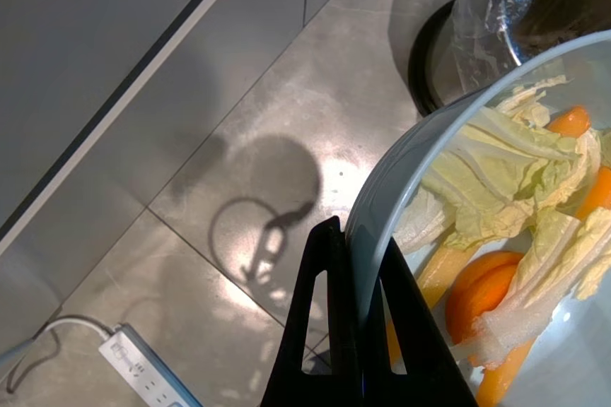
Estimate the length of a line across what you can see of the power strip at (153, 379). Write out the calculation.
Physical span ≈ 6.5 cm
Endpoints: (138, 393), (168, 367)
Span in the image = √((168 − 138)² + (393 − 367)²) = 40 px
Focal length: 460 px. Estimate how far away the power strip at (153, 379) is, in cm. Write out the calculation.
Distance from the camera = focal length × physical span / span in the image = 460 × 6.5 / 40 = 74.8 cm
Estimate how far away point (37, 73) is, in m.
0.223
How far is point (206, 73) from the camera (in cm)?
44.2
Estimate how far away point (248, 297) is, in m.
0.792
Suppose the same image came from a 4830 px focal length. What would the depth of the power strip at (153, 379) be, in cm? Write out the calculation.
Distance from the camera = focal length × physical span / span in the image = 4830 × 6.5 / 40 = 784.9 cm
